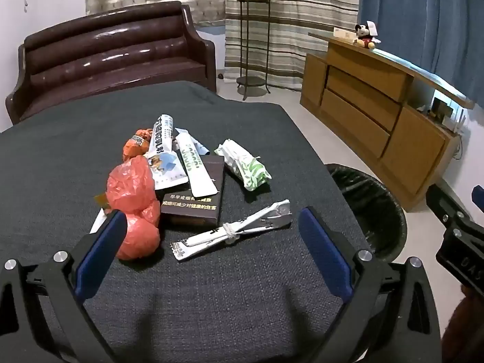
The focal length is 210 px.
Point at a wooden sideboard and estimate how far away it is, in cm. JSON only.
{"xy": [356, 89], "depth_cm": 101.7}
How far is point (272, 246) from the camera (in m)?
0.17
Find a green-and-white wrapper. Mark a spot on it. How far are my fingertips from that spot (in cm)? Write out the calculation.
Where the fingertips would meet: at (212, 207), depth ≈ 13.1 cm
Green-and-white wrapper: at (240, 161), depth ≈ 22.7 cm
Forward = object depth - fingertip depth = 22.7 - 13.1 = 9.6 cm
Right of the fingertips ≈ 3.0 cm
Down from the fingertips ≈ -2.5 cm
Straight-line distance = √(forward² + right² + down²) = √(9.6² + 3.0² + (-2.5)²) = 10.4 cm
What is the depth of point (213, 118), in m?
0.36
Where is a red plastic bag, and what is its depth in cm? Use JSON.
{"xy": [131, 185], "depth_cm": 16.8}
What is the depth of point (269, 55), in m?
1.84
